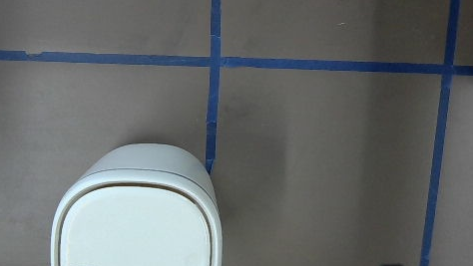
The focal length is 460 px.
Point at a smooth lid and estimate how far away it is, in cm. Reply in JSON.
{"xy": [143, 237], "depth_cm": 34.5}
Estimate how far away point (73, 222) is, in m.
0.343
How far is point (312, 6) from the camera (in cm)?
45.2
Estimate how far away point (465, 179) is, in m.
0.480
